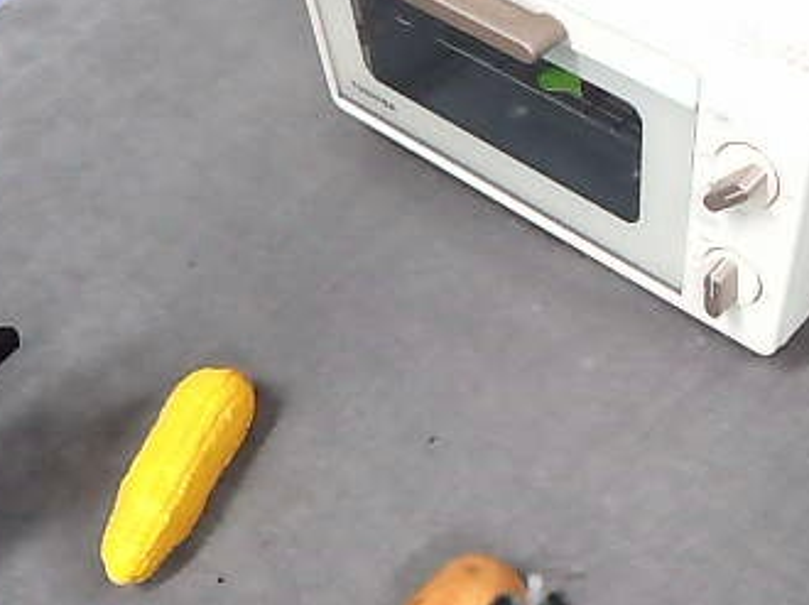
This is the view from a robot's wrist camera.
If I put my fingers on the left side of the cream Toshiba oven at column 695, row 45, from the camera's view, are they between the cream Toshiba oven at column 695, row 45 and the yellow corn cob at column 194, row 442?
Yes.
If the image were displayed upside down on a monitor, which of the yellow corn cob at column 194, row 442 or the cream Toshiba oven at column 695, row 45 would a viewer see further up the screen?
The yellow corn cob.
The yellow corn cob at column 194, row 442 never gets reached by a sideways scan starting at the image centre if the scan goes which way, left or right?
Right.
